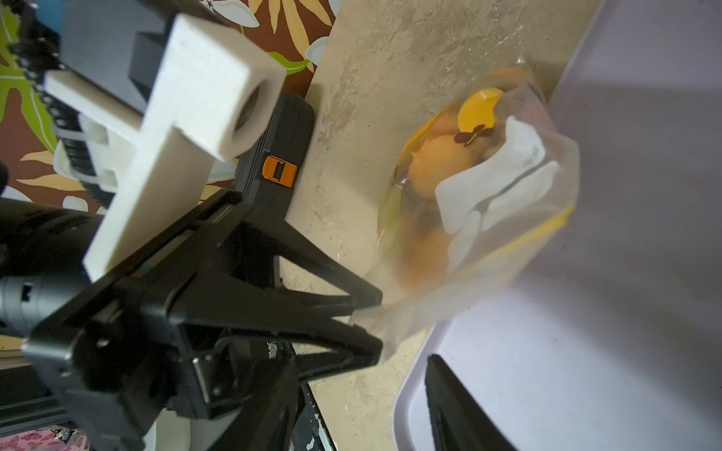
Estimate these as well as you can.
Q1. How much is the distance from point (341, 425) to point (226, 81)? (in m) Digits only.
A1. 0.302

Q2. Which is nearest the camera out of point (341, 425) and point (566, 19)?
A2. point (566, 19)

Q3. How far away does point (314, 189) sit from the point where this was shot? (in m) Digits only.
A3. 0.398

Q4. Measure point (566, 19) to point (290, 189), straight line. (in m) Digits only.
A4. 0.380

